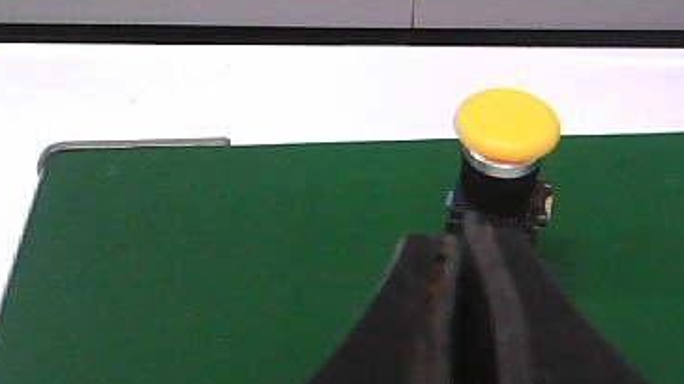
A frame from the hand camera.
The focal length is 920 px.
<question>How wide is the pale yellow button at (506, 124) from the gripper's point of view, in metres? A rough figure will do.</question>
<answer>0.04m</answer>
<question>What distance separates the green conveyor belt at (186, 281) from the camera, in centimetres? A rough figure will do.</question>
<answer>35cm</answer>
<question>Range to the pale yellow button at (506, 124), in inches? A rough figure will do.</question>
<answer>13in</answer>
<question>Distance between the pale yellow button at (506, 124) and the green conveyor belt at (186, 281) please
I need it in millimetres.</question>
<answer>136mm</answer>
